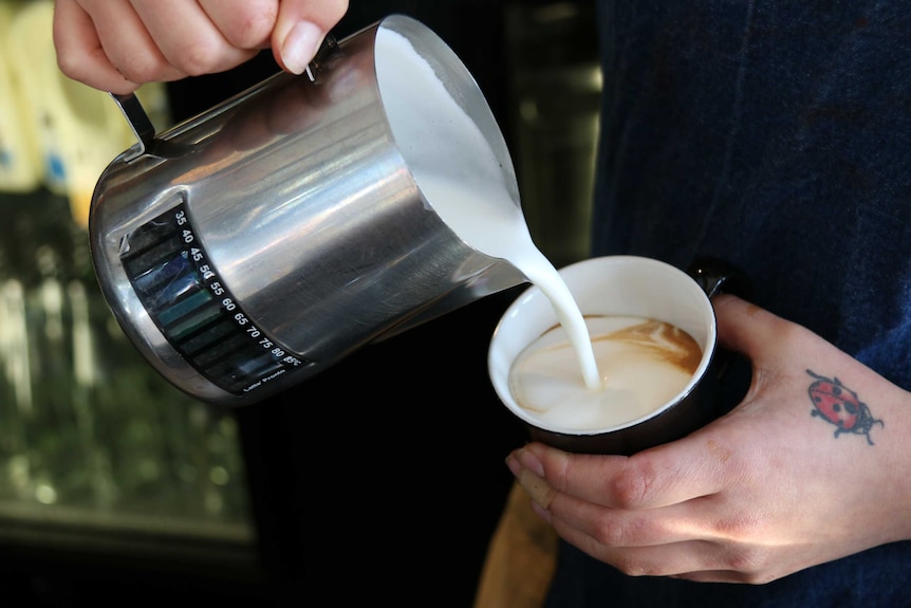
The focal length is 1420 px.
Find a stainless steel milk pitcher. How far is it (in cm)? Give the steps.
Location: (285, 227)
Edge pixels: (114, 313), (495, 123)
Apparent size = sqrt((495 - 114)**2 + (313 - 123)**2) = 426 px
Actual size ~ 13.6 cm
Distance = focal length * actual size / apparent size = 1420 * 13.6 / 426 = 45.3 cm
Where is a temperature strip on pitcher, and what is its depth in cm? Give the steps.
Location: (199, 307)
Edge pixels: (137, 228), (262, 385)
Apparent size = sqrt((262 - 137)**2 + (385 - 228)**2) = 201 px
Actual size ~ 6.4 cm
Distance = focal length * actual size / apparent size = 1420 * 6.4 / 201 = 45.2 cm
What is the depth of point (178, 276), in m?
0.451
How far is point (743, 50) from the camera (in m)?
0.517
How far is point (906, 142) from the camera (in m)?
0.478
